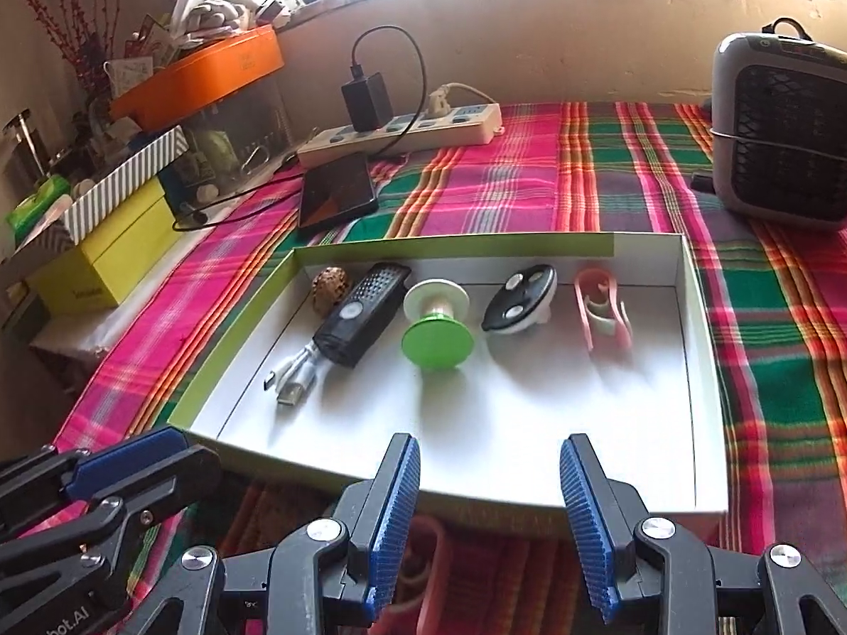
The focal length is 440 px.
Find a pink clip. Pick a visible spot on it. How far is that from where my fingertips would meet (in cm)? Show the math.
Where the fingertips would meet: at (489, 457), depth ≈ 12.9 cm
Pink clip: at (597, 290), depth ≈ 21.5 cm
Forward = object depth - fingertip depth = 21.5 - 12.9 = 8.6 cm
Right of the fingertips ≈ 5.5 cm
Down from the fingertips ≈ -6.0 cm
Straight-line distance = √(forward² + right² + down²) = √(8.6² + 5.5² + (-6.0)²) = 11.8 cm
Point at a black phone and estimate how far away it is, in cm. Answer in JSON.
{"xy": [337, 194], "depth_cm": 38.2}
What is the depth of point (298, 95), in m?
0.575
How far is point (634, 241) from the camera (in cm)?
21.2
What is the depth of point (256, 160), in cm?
55.1
